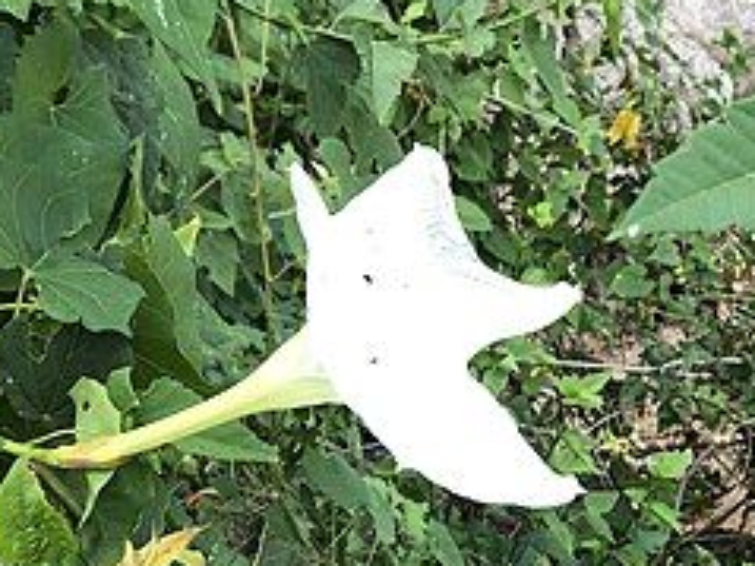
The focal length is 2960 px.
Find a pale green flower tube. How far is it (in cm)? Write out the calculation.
Pixel: (210, 412)
Endpoints: (45, 463), (317, 368)
Span in pixels = √((317 - 45)² + (463 - 368)²) = 288 px
Physical span ≈ 6.6 cm
Depth = focal length · physical span / span in pixels = 2960 · 6.6 / 288 = 67.8 cm
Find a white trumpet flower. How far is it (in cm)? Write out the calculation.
Pixel: (390, 346)
Endpoints: (48, 453), (579, 295)
Span in pixels = √((579 - 48)² + (453 - 295)²) = 554 px
Physical span ≈ 12.5 cm
Depth = focal length · physical span / span in pixels = 2960 · 12.5 / 554 = 66.8 cm
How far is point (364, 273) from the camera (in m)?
0.676
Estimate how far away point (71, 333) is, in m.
0.738
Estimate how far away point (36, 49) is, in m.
0.768
